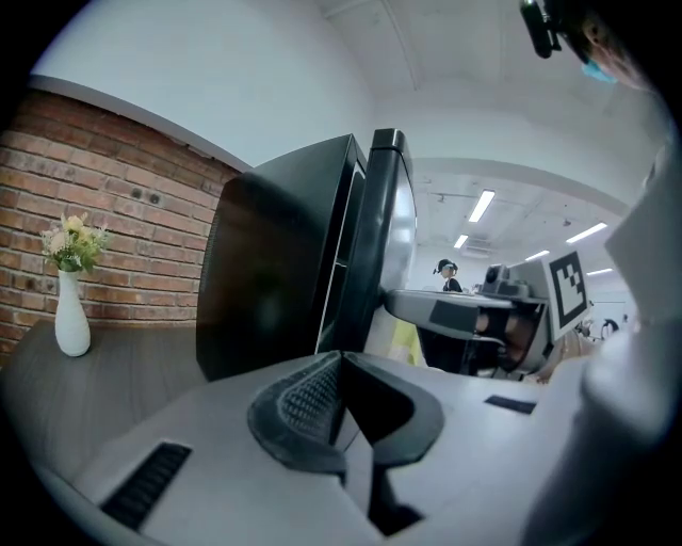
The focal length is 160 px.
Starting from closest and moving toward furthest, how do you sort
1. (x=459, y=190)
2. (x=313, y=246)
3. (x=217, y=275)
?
(x=313, y=246)
(x=217, y=275)
(x=459, y=190)

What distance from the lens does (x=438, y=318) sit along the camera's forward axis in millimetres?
107

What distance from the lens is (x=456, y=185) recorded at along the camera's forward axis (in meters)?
2.334

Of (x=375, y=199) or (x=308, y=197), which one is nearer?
(x=375, y=199)

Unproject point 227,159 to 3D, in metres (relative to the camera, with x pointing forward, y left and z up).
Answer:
(0.475, 0.445, 0.445)

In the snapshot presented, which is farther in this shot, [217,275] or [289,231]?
[217,275]

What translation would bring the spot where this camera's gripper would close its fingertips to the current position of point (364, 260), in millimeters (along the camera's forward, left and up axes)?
(13, -10, 63)

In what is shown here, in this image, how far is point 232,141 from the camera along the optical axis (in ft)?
1.437

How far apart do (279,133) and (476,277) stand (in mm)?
5900

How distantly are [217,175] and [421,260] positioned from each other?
17.953ft

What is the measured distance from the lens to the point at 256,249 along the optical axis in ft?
0.671

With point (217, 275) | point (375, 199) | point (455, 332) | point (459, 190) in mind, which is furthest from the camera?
point (459, 190)

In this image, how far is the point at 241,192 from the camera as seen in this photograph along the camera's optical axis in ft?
0.836

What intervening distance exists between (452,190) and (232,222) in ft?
11.673

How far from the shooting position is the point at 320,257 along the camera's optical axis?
0.498ft

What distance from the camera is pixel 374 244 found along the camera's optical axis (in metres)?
0.123

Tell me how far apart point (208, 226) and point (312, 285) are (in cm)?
68.5

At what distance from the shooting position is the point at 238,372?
0.667 ft

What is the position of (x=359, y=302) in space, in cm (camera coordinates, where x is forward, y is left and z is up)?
(12.1, -1.4, -2.3)

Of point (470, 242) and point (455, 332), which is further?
point (470, 242)

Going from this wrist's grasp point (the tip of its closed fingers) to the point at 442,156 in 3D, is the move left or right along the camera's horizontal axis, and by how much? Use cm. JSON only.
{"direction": "right", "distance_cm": 80.1}

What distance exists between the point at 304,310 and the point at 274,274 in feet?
0.199

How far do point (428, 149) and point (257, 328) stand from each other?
1.618 metres

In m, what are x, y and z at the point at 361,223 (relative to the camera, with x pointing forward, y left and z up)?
(0.126, -0.017, 0.040)

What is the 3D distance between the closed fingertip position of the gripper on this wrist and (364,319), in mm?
22

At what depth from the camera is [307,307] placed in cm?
15.2

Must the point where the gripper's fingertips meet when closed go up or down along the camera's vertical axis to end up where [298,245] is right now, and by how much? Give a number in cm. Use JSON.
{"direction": "up", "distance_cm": 8.2}
